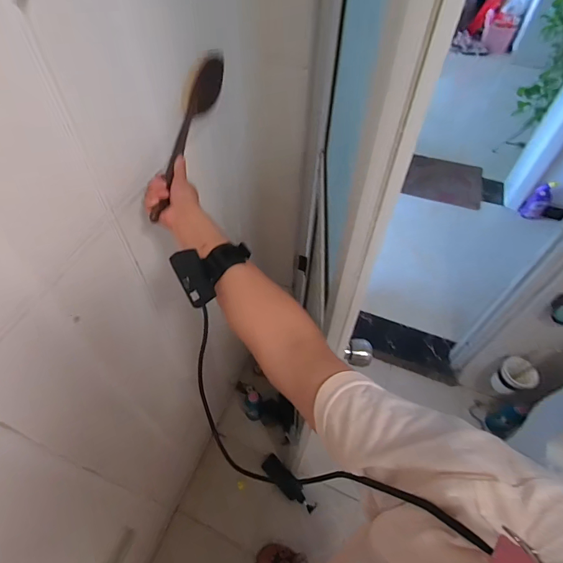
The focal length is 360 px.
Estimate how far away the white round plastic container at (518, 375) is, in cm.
133.4
